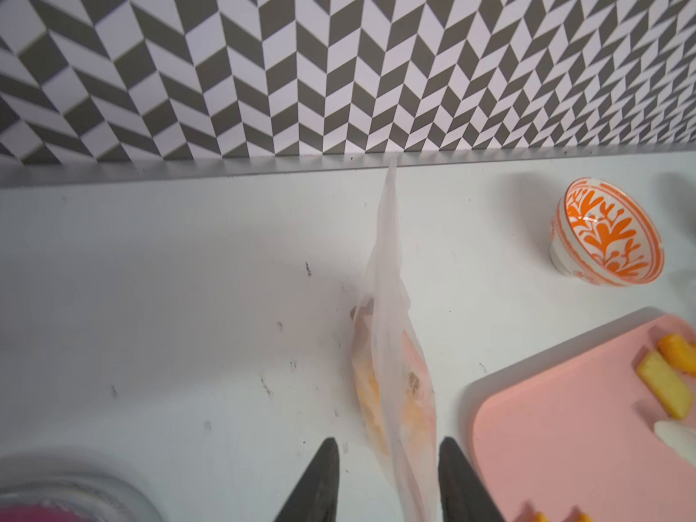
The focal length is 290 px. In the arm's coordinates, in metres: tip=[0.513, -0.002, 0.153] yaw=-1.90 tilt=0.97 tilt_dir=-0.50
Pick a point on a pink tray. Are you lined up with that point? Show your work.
Pink tray: pixel (567, 448)
Where the gripper would land, going straight down: (377, 446)
Gap right in the image ≈ 0.198 m
Gap up in the image ≈ -0.003 m
Image right, in the arm's axes = (cos(yaw), sin(yaw)) = (cos(-1.90), sin(-1.90)) = (-0.323, -0.946)
Image up, in the arm's axes = (-sin(yaw), cos(yaw)) = (0.946, -0.323)
Move = gap right × image right + gap up × image up = 0.198 × (-0.323, -0.946) + (-0.003) × (0.946, -0.323) = (-0.067, -0.186) m
New position = tip + move = (0.513, -0.002) + (-0.067, -0.186) = (0.446, -0.188) m
Length of the move = √((-0.067)² + (-0.186)²) = 0.198 m
Lined up (within 0.02 m)? 0.198 ≥ 0.02, so no
